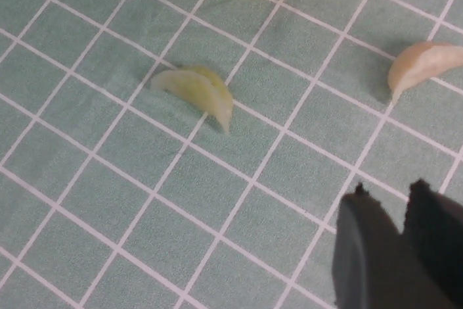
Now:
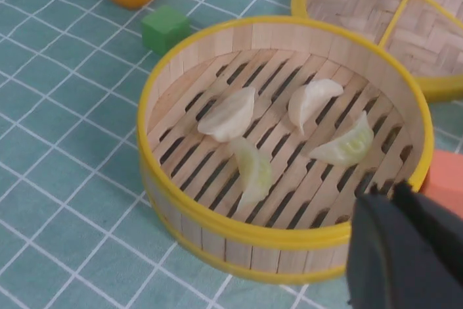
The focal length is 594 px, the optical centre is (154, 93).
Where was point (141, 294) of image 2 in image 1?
[118, 13]
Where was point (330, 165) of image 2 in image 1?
out of view
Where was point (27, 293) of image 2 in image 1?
[3, 18]
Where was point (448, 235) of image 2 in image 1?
on the gripper
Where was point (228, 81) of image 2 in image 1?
out of view
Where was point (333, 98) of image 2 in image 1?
out of view
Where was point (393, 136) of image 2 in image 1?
out of view
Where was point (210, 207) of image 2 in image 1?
out of view
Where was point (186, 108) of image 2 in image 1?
out of view
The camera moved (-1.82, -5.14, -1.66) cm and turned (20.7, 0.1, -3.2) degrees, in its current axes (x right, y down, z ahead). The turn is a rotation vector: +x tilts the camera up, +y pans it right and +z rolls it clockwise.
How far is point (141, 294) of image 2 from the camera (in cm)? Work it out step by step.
Same point in image 1: (118, 13)
Lens distortion: small
Corrected for the turn = (118, 13) rotated by (-20.7, -0.1, 3.2) degrees = (115, 228)
Parallax in y = 228 - 294 = -66 px
Pixels from centre = 228 - 93 = 135 px
Depth = (focal length × move down - pixels from centre × move ahead) / parallax = (594 × (-5.14) - 135 × (-1.66)) / (-66) = (-3053.16 - (-224.1)) / (-66) = -2829.06 / (-66) = 42.9 cm
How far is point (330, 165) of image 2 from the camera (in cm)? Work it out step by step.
Same point in image 1: out of view, so can't triangulate
Depth by eye ≈ 47.0 cm
